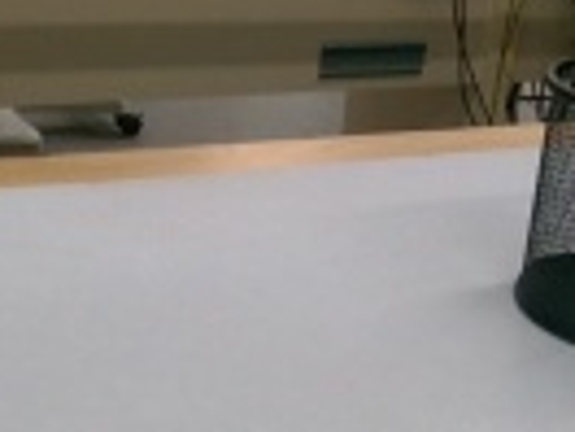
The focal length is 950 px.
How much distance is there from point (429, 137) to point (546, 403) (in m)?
0.337

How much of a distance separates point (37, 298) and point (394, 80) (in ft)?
4.737

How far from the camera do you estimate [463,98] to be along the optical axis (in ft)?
5.970

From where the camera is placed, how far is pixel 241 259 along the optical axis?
422mm

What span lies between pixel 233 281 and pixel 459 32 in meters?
1.442

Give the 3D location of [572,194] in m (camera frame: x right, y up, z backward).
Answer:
(0.108, 0.008, -0.362)

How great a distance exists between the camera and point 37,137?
200.5 centimetres

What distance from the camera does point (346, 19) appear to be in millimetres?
1669

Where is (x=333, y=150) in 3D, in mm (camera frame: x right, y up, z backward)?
(29, 42, -615)

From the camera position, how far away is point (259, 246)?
0.435 m

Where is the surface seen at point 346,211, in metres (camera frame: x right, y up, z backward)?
(0.030, 0.002, -0.482)

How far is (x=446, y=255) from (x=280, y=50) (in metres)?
1.247

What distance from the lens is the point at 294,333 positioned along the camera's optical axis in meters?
0.367

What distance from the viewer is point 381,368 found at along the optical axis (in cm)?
34.8

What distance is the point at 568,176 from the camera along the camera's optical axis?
1.192 ft

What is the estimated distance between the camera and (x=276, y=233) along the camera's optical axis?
450 millimetres
